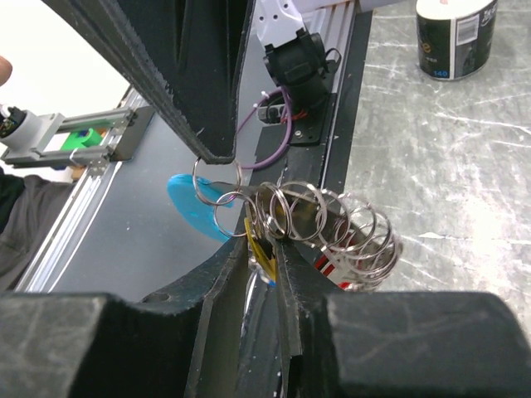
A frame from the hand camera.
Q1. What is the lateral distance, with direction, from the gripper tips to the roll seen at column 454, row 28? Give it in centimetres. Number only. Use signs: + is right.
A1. 24.7

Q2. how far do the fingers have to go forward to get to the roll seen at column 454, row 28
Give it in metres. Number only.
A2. 0.371

